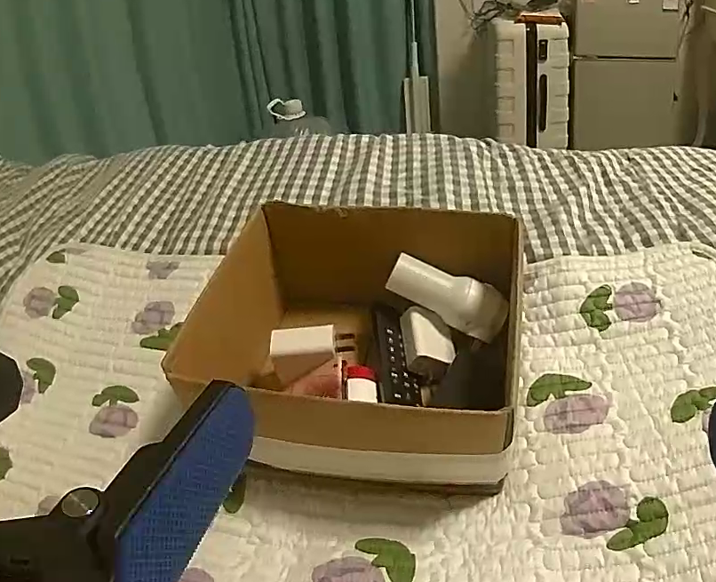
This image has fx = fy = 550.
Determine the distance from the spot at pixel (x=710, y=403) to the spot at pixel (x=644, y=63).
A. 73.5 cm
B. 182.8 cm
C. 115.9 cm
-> B
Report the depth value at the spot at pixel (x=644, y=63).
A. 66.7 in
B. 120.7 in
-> A
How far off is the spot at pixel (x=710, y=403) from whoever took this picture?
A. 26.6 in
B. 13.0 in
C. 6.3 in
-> B
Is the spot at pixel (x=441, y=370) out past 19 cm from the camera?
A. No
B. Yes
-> B
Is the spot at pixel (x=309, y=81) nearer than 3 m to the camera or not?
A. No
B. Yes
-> B
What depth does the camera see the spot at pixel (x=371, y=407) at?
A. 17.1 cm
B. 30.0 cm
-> B
